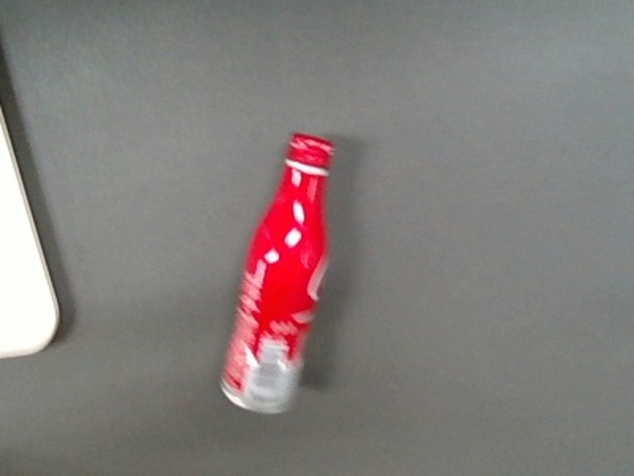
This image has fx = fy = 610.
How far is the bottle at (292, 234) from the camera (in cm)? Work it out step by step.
Real size: about 18.3 cm
Opposite edges: (251, 410), (316, 137)
Size in pixels = sqrt((316 - 251)^2 + (410 - 137)^2) = 281 px
Depth = focal length * real size / size in pixels = 610 * 18.3 / 281 = 39.7 cm
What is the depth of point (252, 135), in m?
0.413
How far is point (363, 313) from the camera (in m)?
0.436
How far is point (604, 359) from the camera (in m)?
0.425
